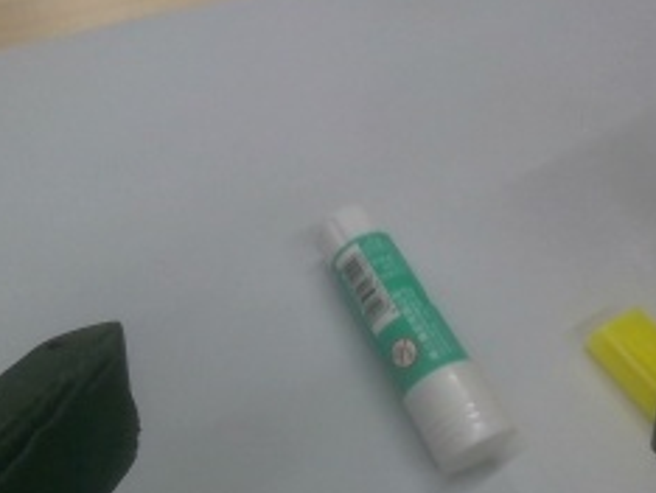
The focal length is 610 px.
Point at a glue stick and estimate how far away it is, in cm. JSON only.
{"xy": [449, 401], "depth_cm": 18.0}
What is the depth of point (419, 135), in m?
0.277
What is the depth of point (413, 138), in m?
0.276
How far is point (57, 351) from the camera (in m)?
0.084
